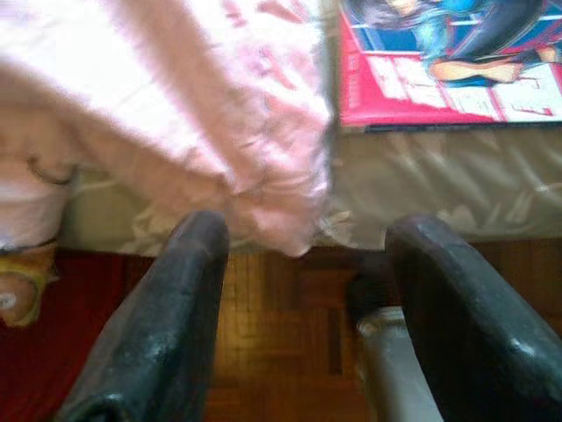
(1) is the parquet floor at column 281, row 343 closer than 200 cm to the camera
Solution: Yes.
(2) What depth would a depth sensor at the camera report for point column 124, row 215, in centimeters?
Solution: 28.7
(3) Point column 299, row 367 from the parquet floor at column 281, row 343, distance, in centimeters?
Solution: 7.7
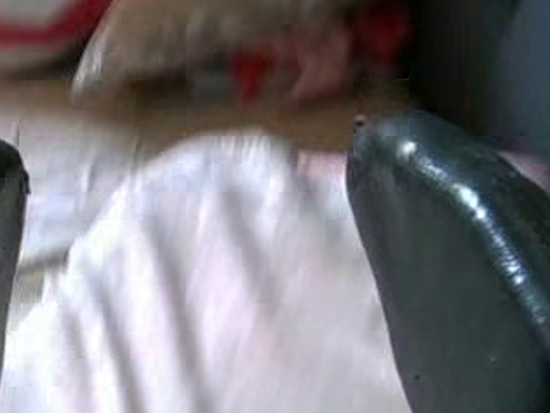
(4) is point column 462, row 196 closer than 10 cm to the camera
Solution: Yes.
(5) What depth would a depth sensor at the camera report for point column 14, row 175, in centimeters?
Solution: 9.0
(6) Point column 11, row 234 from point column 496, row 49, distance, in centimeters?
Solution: 68.8
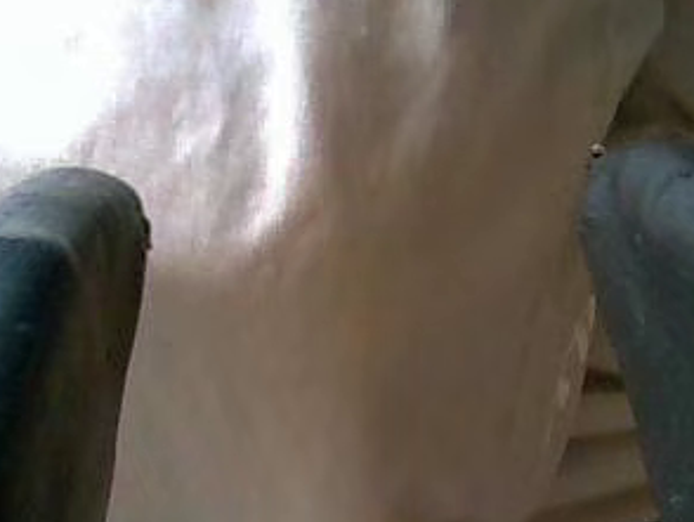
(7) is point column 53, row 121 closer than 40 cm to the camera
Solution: Yes.
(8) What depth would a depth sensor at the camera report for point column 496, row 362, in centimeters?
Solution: 21.3
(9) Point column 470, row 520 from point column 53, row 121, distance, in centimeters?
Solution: 13.7
